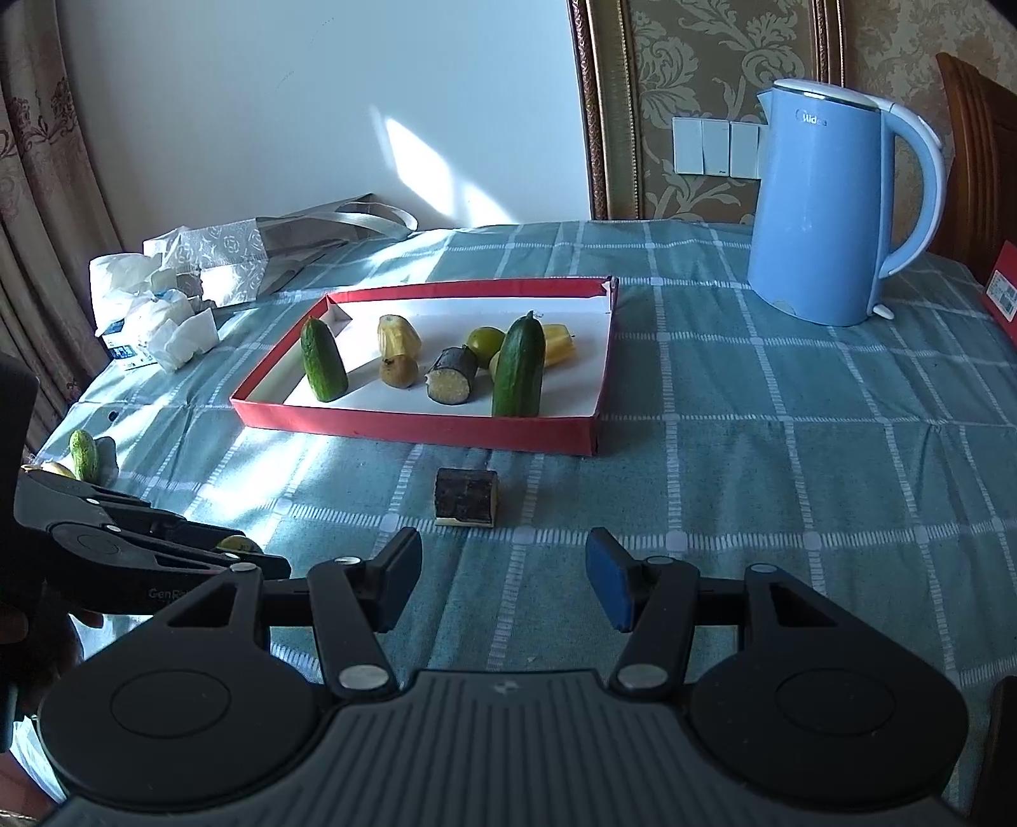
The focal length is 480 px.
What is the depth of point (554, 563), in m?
0.261
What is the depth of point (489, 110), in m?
0.671
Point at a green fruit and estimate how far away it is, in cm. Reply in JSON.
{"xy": [520, 357], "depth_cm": 31.2}
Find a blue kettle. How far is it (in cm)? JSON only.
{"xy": [820, 259], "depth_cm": 35.5}
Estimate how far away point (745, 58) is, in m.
0.459
